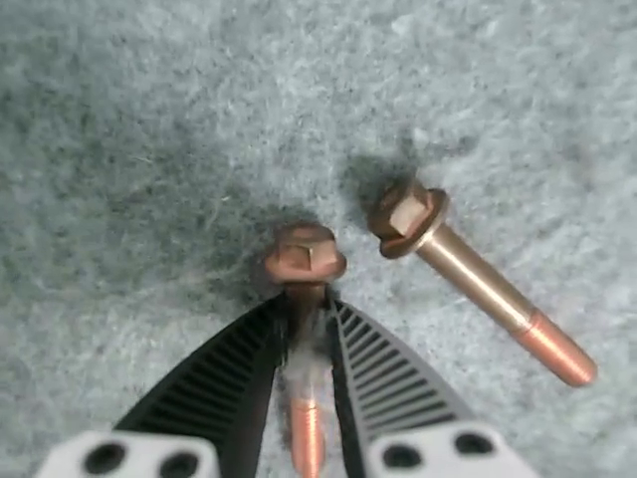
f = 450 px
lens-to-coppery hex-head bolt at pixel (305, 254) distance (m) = 0.105
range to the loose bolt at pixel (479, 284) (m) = 0.111
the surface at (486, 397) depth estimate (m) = 0.130
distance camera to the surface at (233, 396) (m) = 0.091
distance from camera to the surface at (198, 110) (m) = 0.110
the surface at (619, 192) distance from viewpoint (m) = 0.111
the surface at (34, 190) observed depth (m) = 0.118
